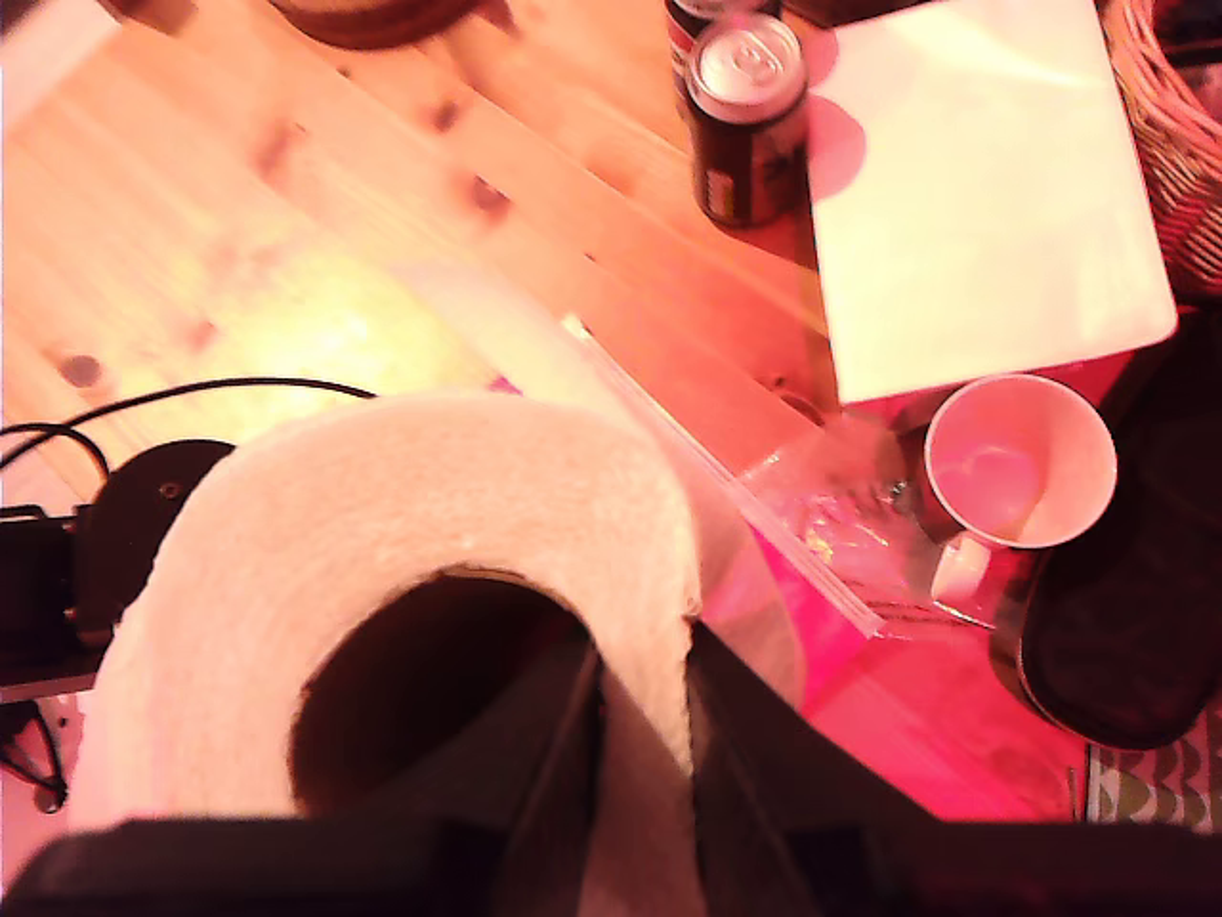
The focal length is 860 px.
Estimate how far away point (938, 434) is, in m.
0.414
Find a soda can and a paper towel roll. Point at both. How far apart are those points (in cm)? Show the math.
Soda can: at (745, 81), depth ≈ 43.8 cm
Paper towel roll: at (333, 514), depth ≈ 11.2 cm
Gap across the image ≈ 22.3 cm
Depth gap = 43.8 − 11.2 = 32.6 cm
Total distance = √(gap across the image² + depth gap²) = √(22.3² + 32.6²) = 39.5 cm
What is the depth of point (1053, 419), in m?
0.422
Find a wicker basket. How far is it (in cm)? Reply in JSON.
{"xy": [1177, 134], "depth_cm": 39.7}
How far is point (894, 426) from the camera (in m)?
0.487
